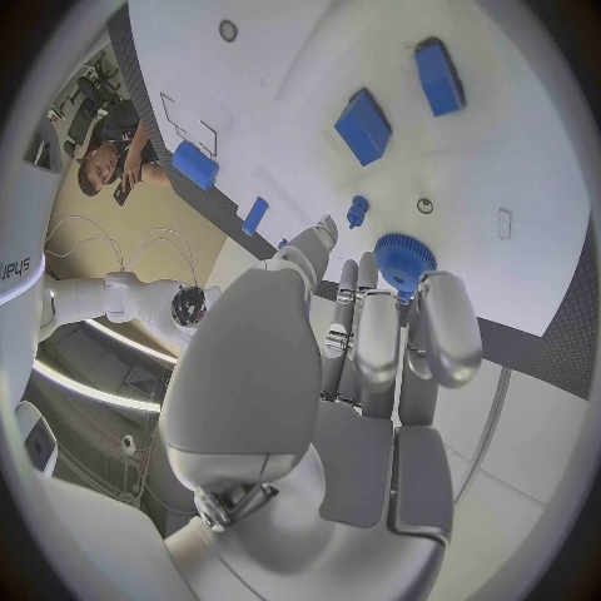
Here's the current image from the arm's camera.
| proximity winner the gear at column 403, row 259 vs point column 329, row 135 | point column 329, row 135 |
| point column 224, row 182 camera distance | 21.9 cm |
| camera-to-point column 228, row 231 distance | 53.3 cm |
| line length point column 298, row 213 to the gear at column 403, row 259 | 12.2 cm |
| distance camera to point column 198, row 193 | 37.1 cm |
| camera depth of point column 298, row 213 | 19.1 cm |
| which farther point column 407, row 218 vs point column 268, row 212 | point column 268, row 212 |
